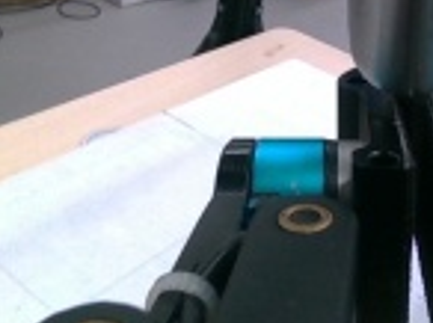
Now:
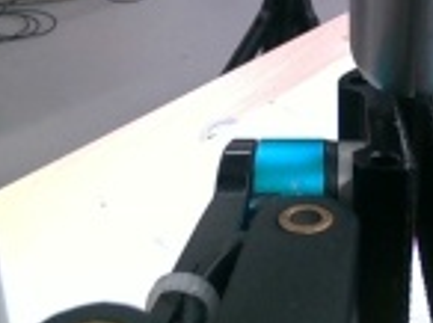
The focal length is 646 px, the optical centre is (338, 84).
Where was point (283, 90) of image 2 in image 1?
[182, 100]
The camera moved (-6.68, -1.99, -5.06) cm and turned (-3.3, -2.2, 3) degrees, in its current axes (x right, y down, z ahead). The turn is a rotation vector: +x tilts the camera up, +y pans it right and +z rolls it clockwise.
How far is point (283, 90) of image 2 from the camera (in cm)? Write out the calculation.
Same point in image 1: (182, 100)
Lens distortion: small
Corrected for the turn = (182, 100) rotated by (3.3, 2.2, -3) degrees = (208, 70)
Parallax in x = 208 - 283 = -75 px
Pixels from centre = 208 - 338 = -130 px
Depth = (focal length * move right - pixels from centre * move ahead) / parallax = (646 * (-6.68) - (-130) * (-5.06)) / (-75) = (-4315.28 - 657.8) / (-75) = -4973.08 / (-75) = 66.3 cm
